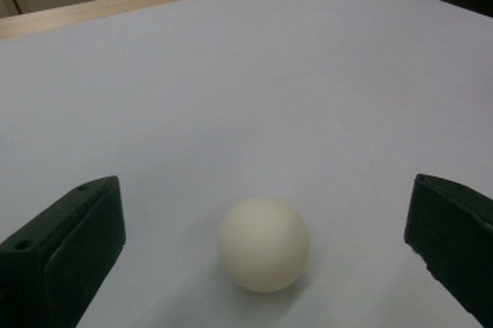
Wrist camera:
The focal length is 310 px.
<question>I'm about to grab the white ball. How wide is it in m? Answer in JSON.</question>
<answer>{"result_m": 0.037}</answer>
